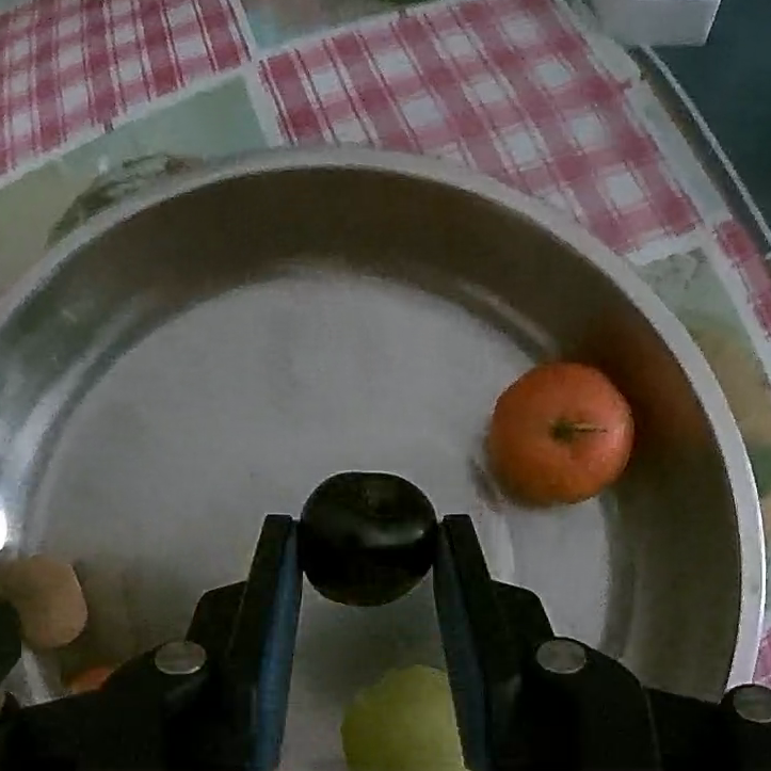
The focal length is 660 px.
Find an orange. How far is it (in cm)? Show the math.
Pixel: (561, 435)
Opposite edges: (559, 363), (559, 502)
Size in pixels = 502 - 363 = 139 px
True size: about 3.5 cm
Distance = focal length * true size / size in pixels = 660 * 3.5 / 139 = 16.6 cm
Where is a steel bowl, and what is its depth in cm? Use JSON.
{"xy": [253, 330], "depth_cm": 19.6}
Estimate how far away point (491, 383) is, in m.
0.184
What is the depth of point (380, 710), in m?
0.136
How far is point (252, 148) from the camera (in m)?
0.219
